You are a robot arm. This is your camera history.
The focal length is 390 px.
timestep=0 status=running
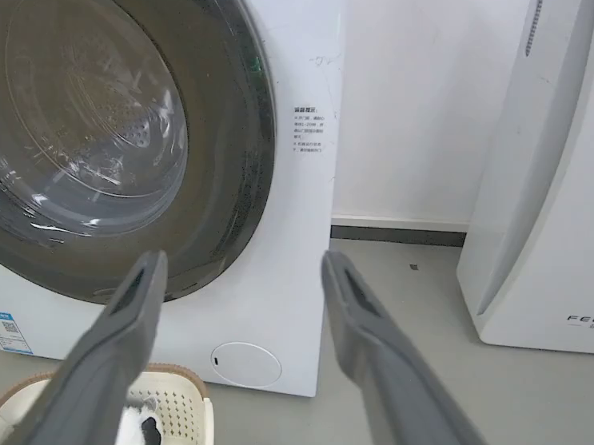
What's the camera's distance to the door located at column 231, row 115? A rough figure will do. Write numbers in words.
Three hundred sixty-eight millimetres
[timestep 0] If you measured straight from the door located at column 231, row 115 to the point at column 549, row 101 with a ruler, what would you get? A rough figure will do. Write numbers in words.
Four hundred forty-three millimetres
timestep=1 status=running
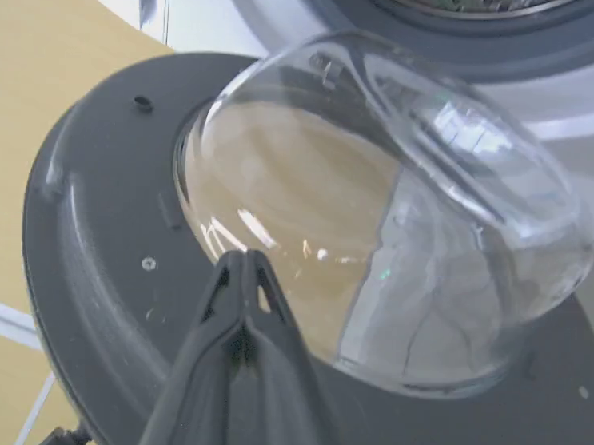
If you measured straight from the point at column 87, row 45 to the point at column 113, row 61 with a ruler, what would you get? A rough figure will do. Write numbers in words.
Eighty-three millimetres
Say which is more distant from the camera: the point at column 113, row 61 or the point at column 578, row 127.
The point at column 113, row 61
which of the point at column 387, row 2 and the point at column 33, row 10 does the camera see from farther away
The point at column 33, row 10
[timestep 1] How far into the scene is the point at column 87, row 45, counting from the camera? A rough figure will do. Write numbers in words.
Nine hundred ninety millimetres
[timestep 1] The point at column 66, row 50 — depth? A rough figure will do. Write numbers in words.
Nine hundred seventy-four millimetres
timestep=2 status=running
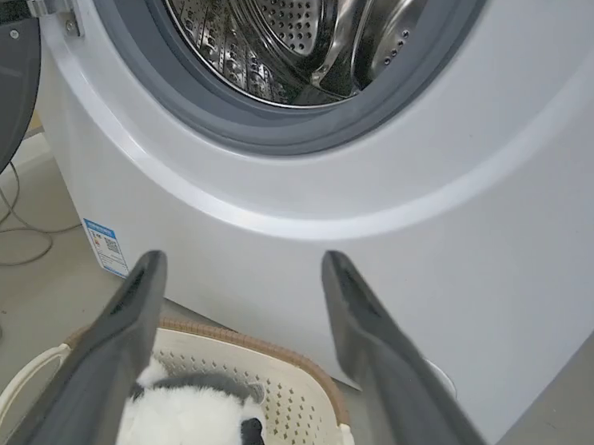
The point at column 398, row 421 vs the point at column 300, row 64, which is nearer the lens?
The point at column 398, row 421
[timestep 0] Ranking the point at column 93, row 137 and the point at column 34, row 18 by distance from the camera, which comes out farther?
The point at column 93, row 137
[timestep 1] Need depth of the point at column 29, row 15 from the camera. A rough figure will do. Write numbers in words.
Nine hundred fifty-one millimetres
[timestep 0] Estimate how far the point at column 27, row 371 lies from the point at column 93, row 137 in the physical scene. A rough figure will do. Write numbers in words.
Four hundred ninety-nine millimetres
